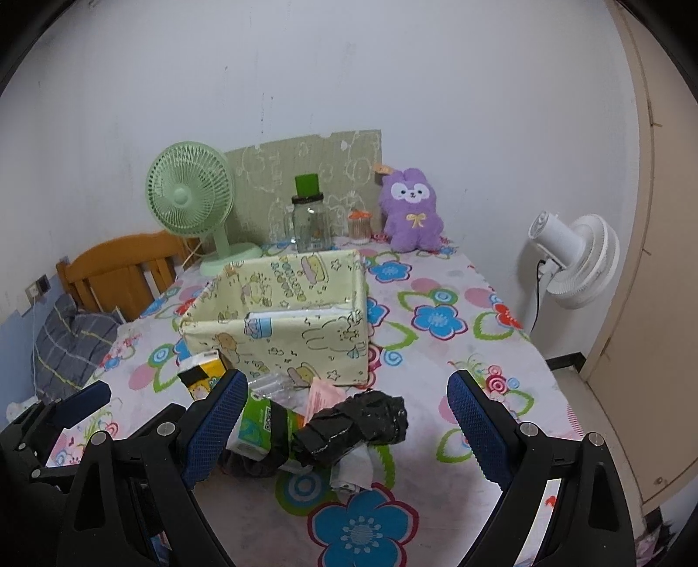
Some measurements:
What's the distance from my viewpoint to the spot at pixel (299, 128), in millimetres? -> 573 millimetres
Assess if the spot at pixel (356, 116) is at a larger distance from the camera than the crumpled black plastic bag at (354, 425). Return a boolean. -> True
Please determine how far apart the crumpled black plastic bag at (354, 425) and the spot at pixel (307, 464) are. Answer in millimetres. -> 49 millimetres
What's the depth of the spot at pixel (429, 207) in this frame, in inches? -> 22.3 inches
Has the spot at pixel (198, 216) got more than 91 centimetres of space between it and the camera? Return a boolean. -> False
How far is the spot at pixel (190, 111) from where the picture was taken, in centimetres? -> 51.9 centimetres
